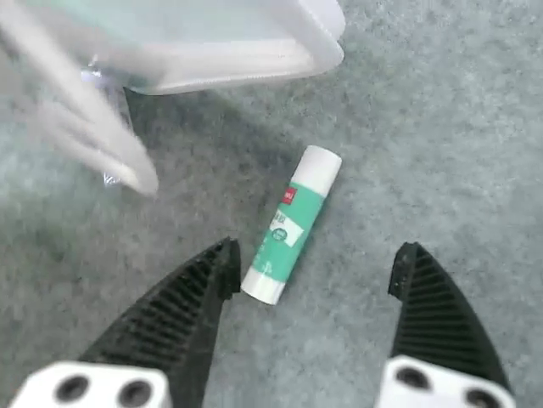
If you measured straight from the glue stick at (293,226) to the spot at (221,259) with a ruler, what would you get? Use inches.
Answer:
2.7 inches.
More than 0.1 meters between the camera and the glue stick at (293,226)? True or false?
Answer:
True.
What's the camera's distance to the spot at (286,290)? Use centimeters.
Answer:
19.8 centimeters.
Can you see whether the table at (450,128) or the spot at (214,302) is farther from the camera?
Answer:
The table at (450,128).
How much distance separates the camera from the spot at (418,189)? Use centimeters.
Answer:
20.1 centimeters.
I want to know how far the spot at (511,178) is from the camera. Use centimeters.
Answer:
20.1 centimeters.
